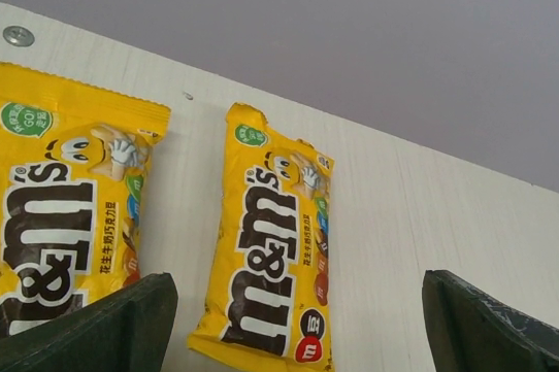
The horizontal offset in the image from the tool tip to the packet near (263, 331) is 1.4 cm to the left.
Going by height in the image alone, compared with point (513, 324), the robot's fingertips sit higher.
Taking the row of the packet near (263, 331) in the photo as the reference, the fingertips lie above it.
